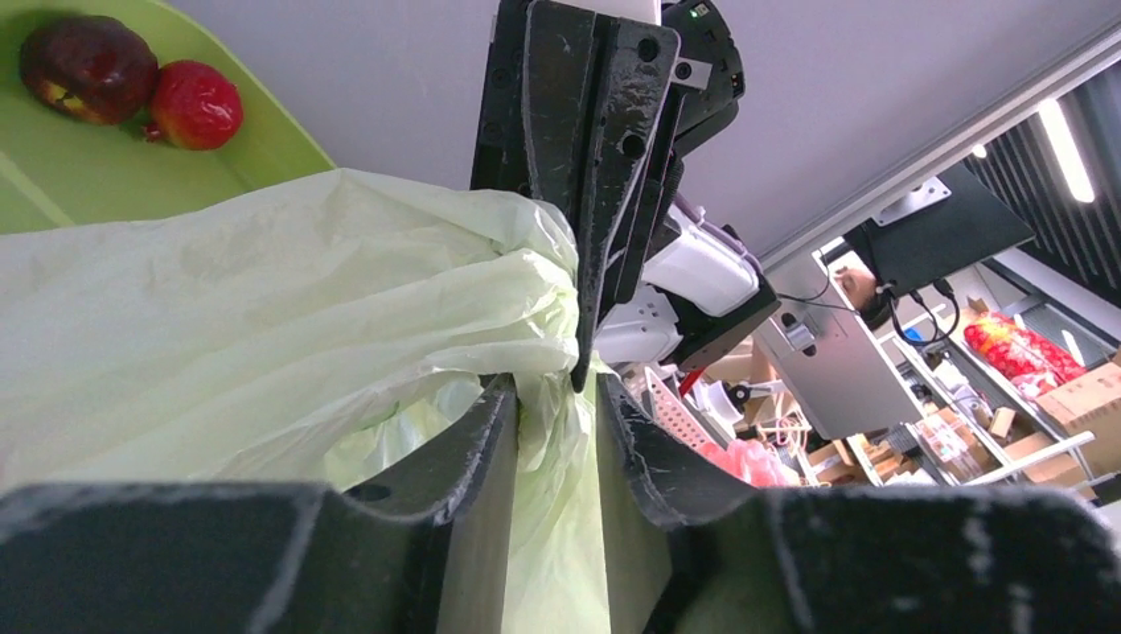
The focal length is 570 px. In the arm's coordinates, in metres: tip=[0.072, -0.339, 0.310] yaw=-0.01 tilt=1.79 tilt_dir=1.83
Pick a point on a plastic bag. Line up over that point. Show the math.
Plastic bag: pixel (254, 340)
Where the gripper would land: (558, 390)
Offset right in the picture: about -0.060 m
Offset up in the picture: about 0.017 m
Picture right, in the arm's axes = (cos(yaw), sin(yaw)) = (cos(-0.01), sin(-0.01)) = (1.000, -0.010)
Picture up, in the arm's axes = (-sin(yaw), cos(yaw)) = (0.010, 1.000)
Move = offset right * picture right + offset up * picture up = -0.060 * (1.000, -0.010) + 0.017 * (0.010, 1.000) = (-0.060, 0.018) m
New position = tip + move = (0.072, -0.339) + (-0.060, 0.018) = (0.012, -0.321) m
Length of the move = sqrt((-0.060)^2 + 0.018^2) = 0.063 m
Lined up already (within 0.02 m)? 0.063 >= 0.02, so no
